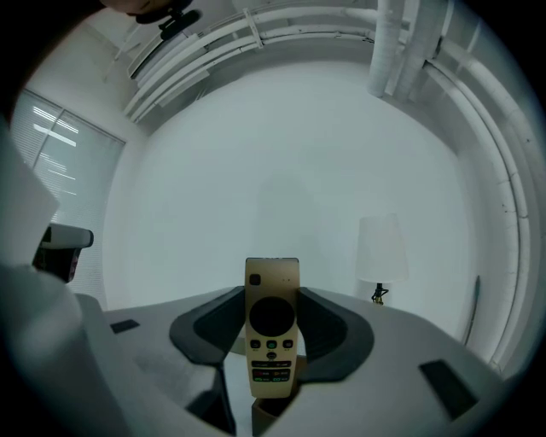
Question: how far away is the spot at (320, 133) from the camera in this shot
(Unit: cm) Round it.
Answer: 56cm

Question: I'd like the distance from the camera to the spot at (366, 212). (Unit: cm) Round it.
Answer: 45cm

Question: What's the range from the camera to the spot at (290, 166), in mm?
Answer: 569mm

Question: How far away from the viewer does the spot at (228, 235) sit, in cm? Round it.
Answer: 60cm

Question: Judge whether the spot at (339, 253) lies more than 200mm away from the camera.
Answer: yes

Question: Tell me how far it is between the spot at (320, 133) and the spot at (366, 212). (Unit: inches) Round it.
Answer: 17in

